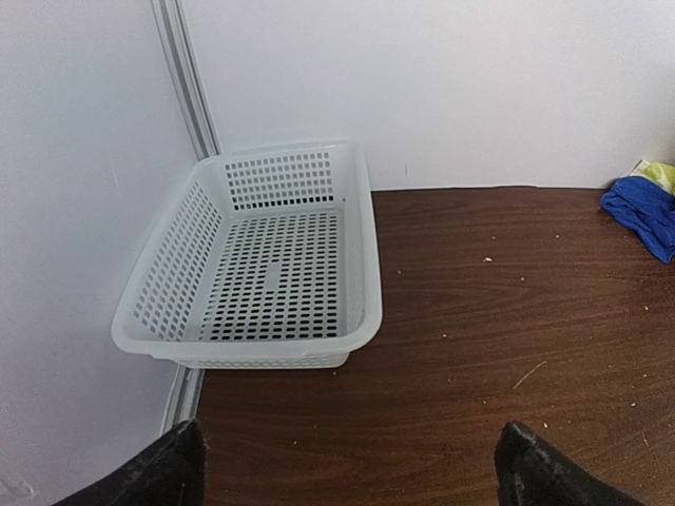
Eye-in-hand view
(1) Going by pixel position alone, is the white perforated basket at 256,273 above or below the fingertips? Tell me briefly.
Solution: The white perforated basket at 256,273 appears above the fingertips in the image.
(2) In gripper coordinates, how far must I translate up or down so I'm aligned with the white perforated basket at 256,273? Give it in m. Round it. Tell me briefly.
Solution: You'd move 0.12 m down.
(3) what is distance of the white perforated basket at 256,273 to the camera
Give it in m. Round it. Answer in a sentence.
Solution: Relative to the camera, the white perforated basket at 256,273 sits at a depth of 0.47 m.
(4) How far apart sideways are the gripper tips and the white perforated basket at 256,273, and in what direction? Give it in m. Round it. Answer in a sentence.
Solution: For the fingers to line up with the white perforated basket at 256,273, the hand should shift 0.13 m left.
